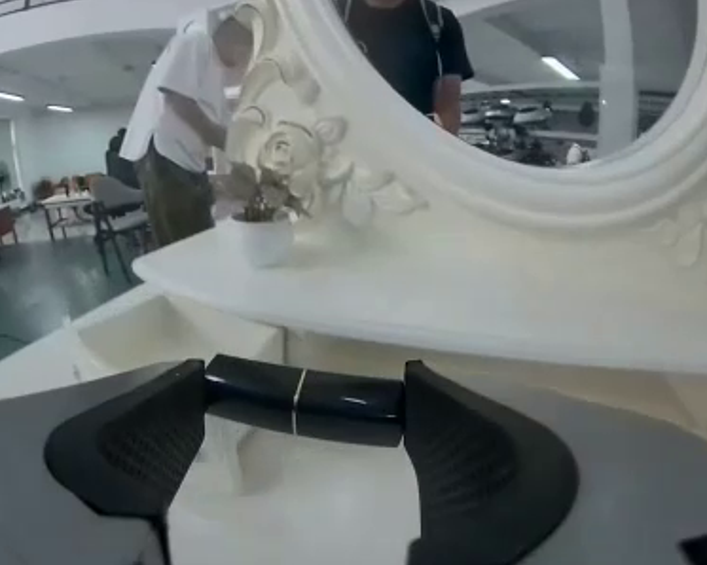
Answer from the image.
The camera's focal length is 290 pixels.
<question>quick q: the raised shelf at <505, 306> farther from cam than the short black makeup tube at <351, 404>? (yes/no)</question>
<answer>Yes</answer>
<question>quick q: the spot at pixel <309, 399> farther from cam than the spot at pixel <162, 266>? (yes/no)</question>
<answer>No</answer>
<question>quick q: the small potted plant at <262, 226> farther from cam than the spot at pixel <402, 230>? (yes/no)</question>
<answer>No</answer>
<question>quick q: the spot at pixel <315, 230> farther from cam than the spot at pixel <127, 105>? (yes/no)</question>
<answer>No</answer>
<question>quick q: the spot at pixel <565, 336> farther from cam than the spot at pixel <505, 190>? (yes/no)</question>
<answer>No</answer>
